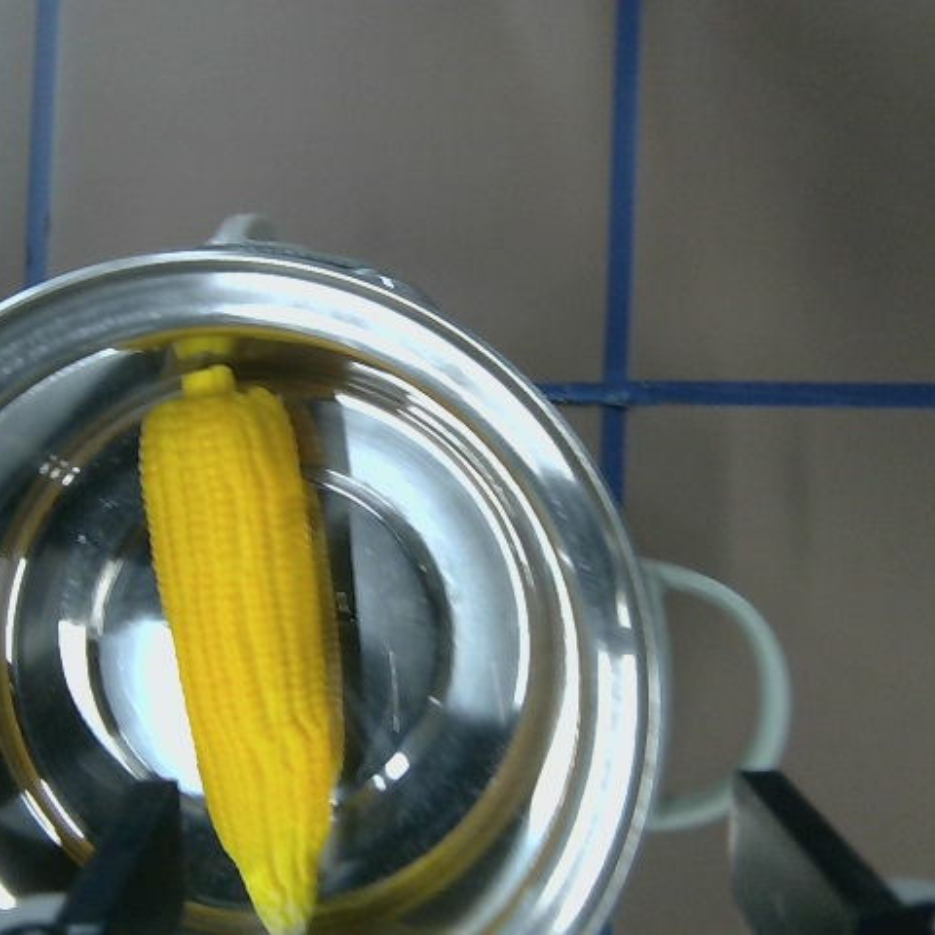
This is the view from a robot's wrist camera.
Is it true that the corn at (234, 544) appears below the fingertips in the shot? no
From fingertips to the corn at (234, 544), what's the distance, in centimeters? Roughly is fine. 13
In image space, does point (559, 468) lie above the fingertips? yes
